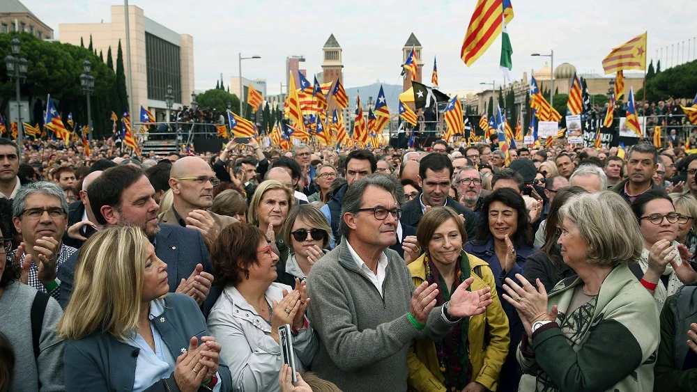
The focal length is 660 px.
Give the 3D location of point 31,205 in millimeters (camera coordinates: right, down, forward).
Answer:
(-2261, 69, 4676)

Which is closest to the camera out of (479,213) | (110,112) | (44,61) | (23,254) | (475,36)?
(23,254)

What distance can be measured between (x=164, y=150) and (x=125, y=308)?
2623 cm

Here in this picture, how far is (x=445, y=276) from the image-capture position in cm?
452

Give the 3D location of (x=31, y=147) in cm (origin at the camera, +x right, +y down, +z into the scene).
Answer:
(-1651, -254, 3422)

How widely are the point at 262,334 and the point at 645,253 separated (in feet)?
9.03

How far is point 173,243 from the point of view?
4.21m

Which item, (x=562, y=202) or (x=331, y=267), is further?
(x=562, y=202)

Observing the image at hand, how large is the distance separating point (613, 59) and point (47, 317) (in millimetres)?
18216

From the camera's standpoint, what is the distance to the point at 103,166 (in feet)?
24.8

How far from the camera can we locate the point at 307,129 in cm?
3219

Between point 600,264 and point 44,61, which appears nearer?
point 600,264

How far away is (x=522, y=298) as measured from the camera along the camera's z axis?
3361 millimetres

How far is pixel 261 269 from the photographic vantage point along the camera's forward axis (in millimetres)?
3877

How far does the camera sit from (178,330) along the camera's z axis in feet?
11.1

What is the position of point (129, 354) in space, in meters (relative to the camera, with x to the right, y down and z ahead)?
(-1.03, 0.75, 3.09)

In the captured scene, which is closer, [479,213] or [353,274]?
[353,274]

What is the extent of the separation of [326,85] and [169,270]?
26639mm

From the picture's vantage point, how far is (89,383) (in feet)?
9.80

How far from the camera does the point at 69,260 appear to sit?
3803 mm

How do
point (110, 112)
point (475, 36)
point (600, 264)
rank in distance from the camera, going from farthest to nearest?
point (110, 112), point (475, 36), point (600, 264)

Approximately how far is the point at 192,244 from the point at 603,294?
2.49 meters

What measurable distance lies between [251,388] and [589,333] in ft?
5.79
